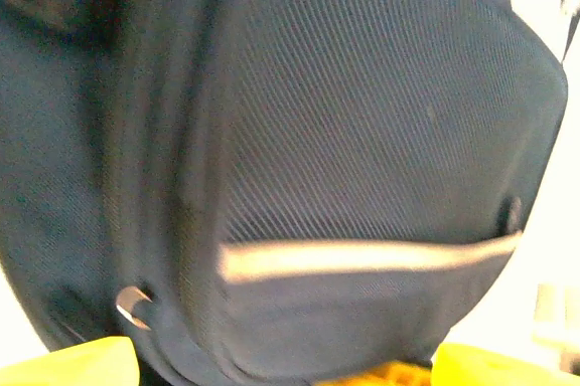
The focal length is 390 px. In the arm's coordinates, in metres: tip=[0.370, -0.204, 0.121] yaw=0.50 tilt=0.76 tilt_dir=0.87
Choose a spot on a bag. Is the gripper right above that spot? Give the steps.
Bag: pixel (273, 191)
Spot straight below the gripper: (198, 307)
Offset right in the image ~ 0.019 m
Offset up in the image ~ 0.037 m
Image right, in the arm's axes = (cos(yaw), sin(yaw)) = (cos(0.50), sin(0.50)) = (0.878, 0.479)
Image up, in the arm's axes = (-sin(yaw), cos(yaw)) = (-0.479, 0.878)
Move = offset right * image right + offset up * image up = 0.019 * (0.878, 0.479) + 0.037 * (-0.479, 0.878) = (-0.001, 0.042) m
Target = tip + move = (0.370, -0.204) + (-0.001, 0.042) = (0.369, -0.162) m
Length of the move = sqrt((-0.001)**2 + 0.042**2) = 0.042 m
Lined up (within 0.02 m)? 0.042 >= 0.02, so no
